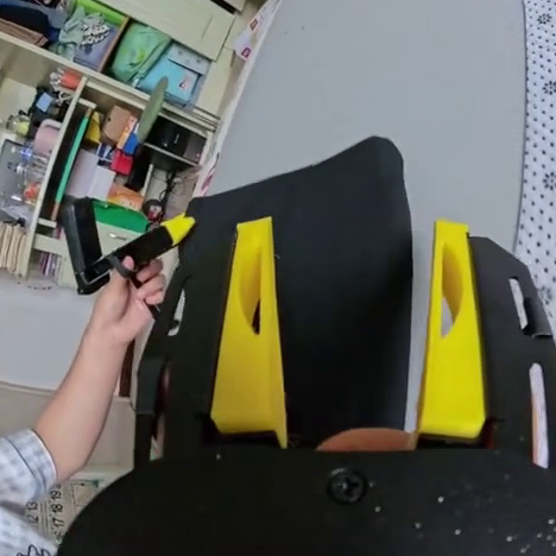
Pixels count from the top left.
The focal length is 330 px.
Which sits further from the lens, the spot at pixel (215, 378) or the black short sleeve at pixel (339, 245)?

The black short sleeve at pixel (339, 245)

